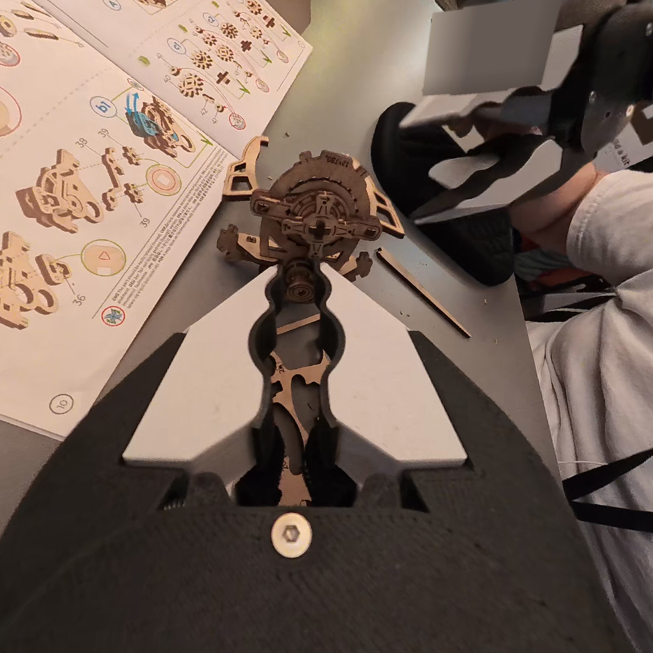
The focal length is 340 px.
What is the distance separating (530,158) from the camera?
0.198 meters

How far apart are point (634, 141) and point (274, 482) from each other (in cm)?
83.3

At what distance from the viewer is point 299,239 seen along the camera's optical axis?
0.442ft

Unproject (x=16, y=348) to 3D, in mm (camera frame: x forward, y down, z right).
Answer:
(103, 7, -100)

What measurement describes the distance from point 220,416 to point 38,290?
0.297 feet

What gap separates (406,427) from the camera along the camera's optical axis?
0.073 m

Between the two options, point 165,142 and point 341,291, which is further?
point 165,142

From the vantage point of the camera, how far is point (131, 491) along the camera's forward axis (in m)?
0.060

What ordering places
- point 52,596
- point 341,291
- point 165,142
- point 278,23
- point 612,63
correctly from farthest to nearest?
point 278,23 → point 612,63 → point 165,142 → point 341,291 → point 52,596

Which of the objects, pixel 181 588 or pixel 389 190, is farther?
pixel 389 190

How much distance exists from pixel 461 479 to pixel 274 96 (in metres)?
0.234

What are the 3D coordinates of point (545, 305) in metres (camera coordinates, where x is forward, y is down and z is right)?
(1.998, -0.131, 1.209)

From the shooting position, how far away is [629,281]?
343mm

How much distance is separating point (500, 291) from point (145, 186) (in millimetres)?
318

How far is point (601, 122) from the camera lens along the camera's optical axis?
205 mm

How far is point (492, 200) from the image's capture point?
201mm

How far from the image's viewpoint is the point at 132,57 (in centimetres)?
15.0

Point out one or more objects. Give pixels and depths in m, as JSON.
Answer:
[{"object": "open instruction booklet", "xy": [72, 110], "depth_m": 0.123}, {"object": "thin wooden stick", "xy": [425, 295], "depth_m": 0.251}, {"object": "wooden model", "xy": [318, 214], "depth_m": 0.125}, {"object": "grey table", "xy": [357, 46], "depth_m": 0.303}]
